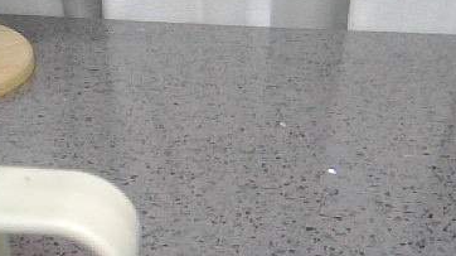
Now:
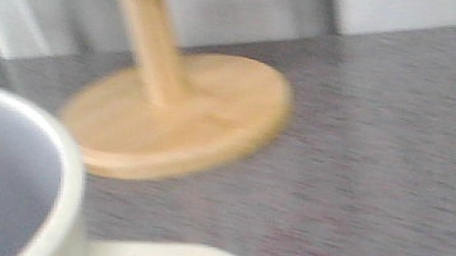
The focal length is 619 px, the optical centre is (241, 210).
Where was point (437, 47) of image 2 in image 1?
[181, 39]
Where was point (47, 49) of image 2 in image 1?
out of view
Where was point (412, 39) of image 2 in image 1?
[163, 31]
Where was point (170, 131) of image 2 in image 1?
out of view
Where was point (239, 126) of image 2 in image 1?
out of view
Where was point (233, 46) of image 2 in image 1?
out of view
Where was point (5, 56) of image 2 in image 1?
out of view
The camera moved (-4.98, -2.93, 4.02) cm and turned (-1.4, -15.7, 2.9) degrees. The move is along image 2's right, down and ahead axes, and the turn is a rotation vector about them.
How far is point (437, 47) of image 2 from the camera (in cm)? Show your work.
Same point in image 1: (181, 39)
Lens distortion: small
Corrected for the turn = (181, 39) rotated by (1.4, 15.7, -2.9) degrees = (343, 20)
Shift in x = 343 - 437 = -94 px
Pixels from centre = 343 - 241 = 102 px
Depth = (focal length · move right - pixels from centre · move ahead) / shift = (619 · (-4.98) - 102 · 4.02) / (-94) = (-3082.62 - 410.04) / (-94) = -3492.66 / (-94) = 37.2 cm
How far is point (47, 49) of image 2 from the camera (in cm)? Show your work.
Same point in image 1: out of view, so can't triangulate
Depth by eye ≈ 48.7 cm
